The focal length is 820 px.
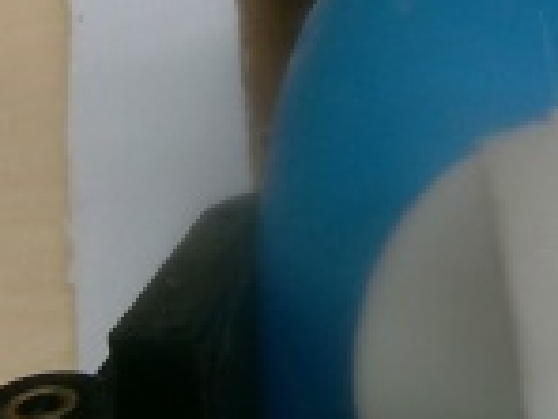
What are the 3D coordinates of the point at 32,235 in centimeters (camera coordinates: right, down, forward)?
(-13.8, 1.5, 50.4)

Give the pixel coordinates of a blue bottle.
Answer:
(480, 100)

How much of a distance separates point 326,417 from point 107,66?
1.462 feet

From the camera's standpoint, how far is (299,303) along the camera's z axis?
78 mm

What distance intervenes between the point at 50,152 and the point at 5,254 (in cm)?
6.4

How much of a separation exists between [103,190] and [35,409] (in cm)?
42.6

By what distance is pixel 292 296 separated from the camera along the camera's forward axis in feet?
0.260

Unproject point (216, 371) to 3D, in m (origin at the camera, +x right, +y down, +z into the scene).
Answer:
(-0.005, 0.015, 0.077)

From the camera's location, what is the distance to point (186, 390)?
74mm

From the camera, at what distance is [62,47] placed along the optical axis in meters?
0.508

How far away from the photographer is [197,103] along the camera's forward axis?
486mm

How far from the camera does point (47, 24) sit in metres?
0.511

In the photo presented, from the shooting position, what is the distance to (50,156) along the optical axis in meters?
0.505

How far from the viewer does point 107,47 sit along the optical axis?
0.498m
